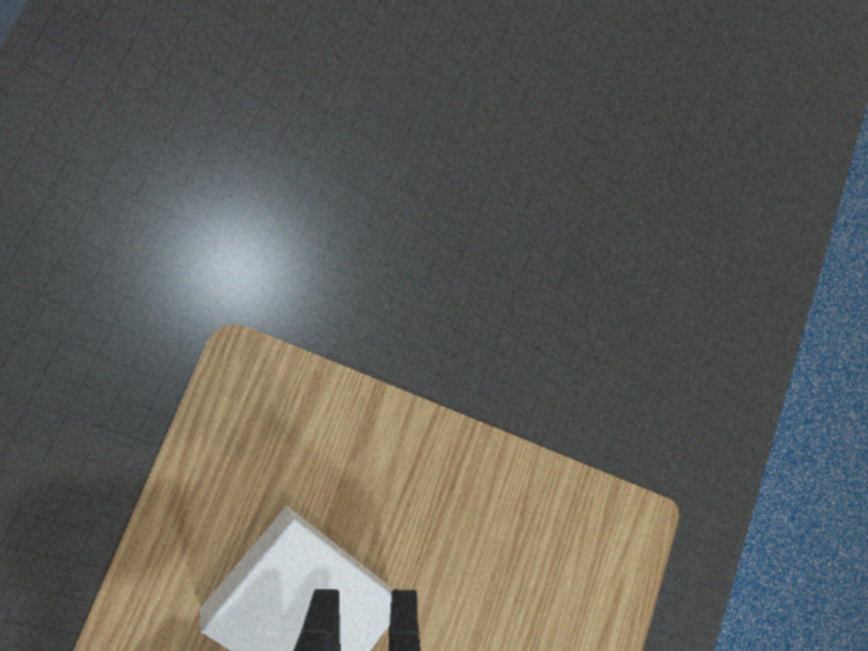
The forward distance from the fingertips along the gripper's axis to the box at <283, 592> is seven centimetres.
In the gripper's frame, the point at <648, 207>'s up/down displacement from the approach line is sixteen centimetres up.
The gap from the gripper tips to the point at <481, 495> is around sixteen centimetres.
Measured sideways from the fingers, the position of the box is five centimetres left.
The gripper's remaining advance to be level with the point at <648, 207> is twenty-three centimetres.
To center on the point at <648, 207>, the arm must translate right.
